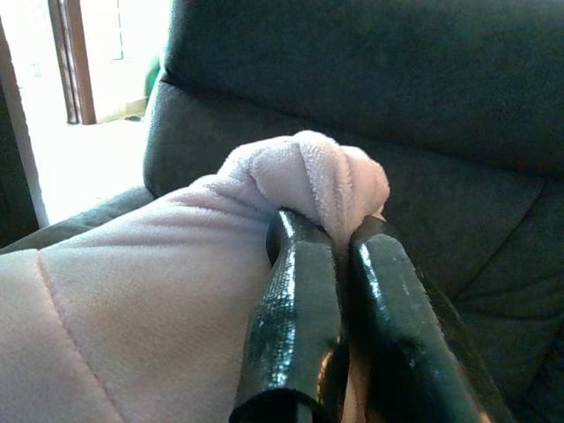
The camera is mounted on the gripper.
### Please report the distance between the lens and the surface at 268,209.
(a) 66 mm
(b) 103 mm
b

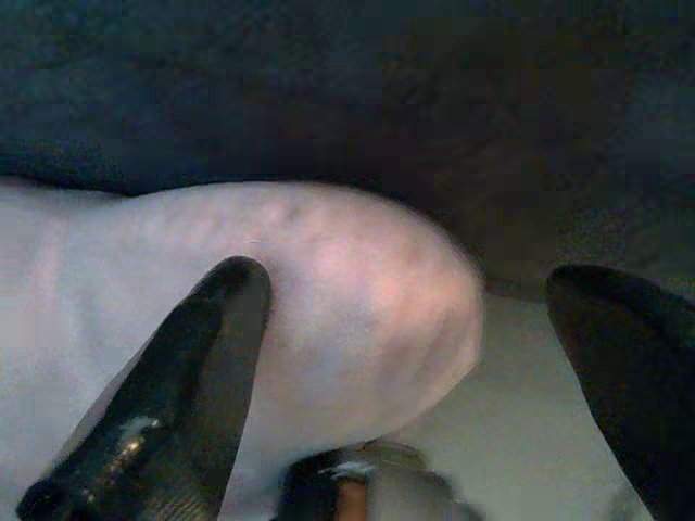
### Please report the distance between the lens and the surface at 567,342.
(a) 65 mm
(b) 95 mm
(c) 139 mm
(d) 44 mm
b

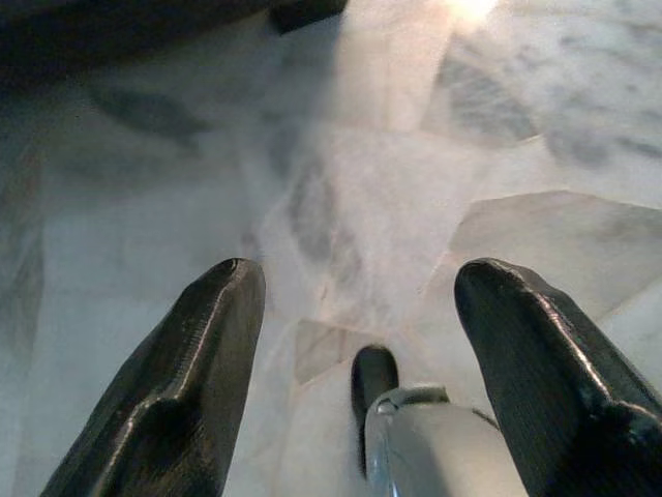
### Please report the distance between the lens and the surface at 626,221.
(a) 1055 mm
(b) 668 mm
b

